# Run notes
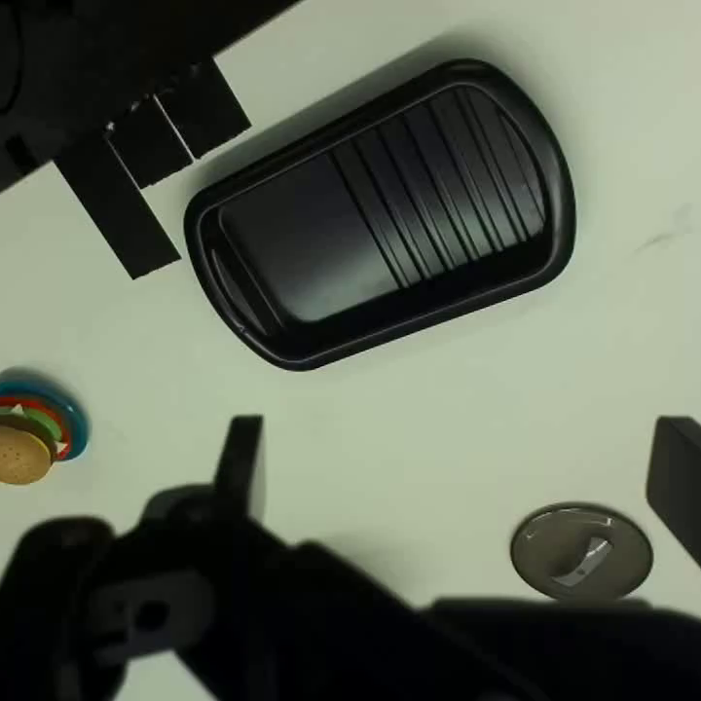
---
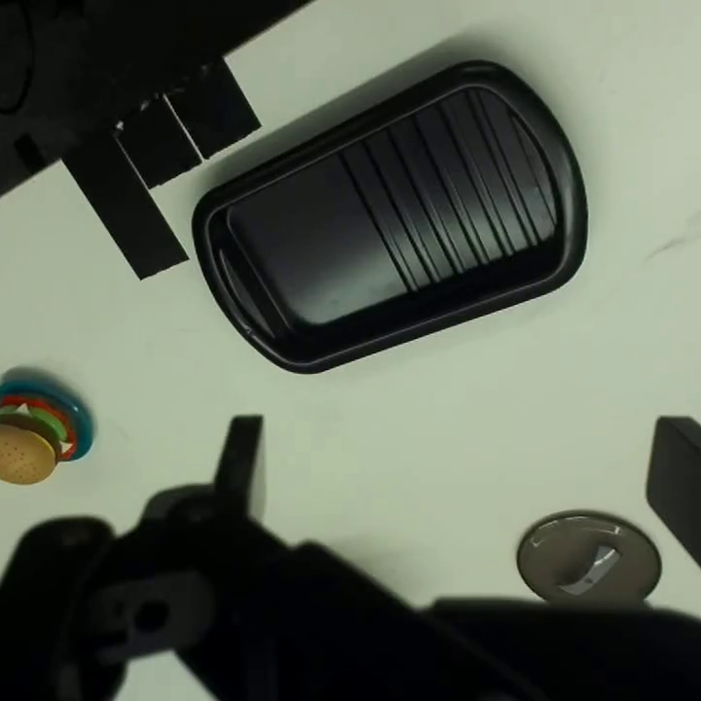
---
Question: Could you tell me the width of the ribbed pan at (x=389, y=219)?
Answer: approx. 15.3 cm

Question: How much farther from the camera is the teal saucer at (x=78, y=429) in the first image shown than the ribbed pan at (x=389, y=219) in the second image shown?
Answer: 17.7 cm

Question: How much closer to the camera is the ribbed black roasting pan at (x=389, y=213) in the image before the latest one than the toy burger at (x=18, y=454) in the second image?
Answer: 14.8 cm

